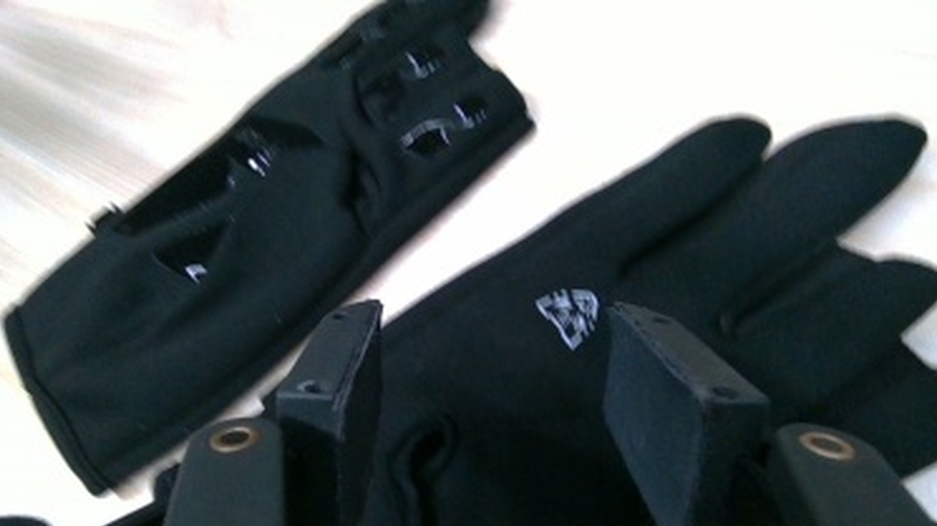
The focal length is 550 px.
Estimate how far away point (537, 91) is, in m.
0.190
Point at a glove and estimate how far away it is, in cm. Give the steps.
Position in the image: (207, 273)
Endpoints: (39, 409), (483, 65)
Size in pixels = sqrt((483 - 39)**2 + (409 - 65)**2) = 562 px
Physical size ~ 17.8 cm
Distance from the camera = focal length * physical size / size in pixels = 550 * 17.8 / 562 = 17.4 cm
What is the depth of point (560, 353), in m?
0.130
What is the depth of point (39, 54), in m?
0.291
